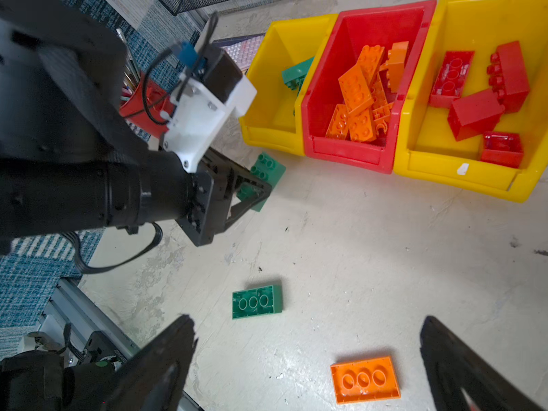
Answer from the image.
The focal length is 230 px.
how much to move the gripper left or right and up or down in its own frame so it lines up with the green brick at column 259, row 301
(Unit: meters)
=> left by 0.058 m, then down by 0.149 m
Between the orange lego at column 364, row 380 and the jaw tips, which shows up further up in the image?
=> the jaw tips
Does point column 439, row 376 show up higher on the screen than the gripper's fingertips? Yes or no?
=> no
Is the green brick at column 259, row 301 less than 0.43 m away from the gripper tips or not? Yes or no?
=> yes
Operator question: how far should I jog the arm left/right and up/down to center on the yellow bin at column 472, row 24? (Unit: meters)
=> right by 0.184 m, then up by 0.137 m
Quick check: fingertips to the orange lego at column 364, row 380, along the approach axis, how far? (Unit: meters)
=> 0.072 m
